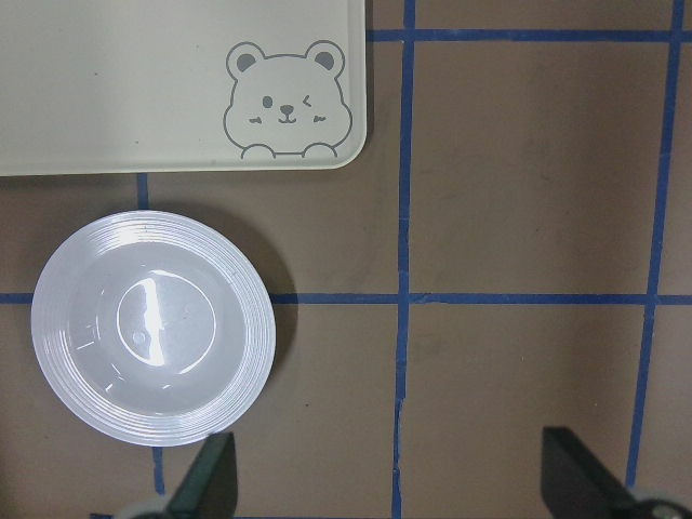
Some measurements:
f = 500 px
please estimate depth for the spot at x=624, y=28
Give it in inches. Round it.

~17 inches.

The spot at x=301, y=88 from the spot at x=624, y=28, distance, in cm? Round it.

~29 centimeters.

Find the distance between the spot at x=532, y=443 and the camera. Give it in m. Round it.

~0.51 meters.

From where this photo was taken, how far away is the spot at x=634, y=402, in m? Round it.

~0.50 meters.

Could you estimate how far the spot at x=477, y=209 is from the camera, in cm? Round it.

~47 centimeters.

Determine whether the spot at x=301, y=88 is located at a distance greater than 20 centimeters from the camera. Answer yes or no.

Yes.

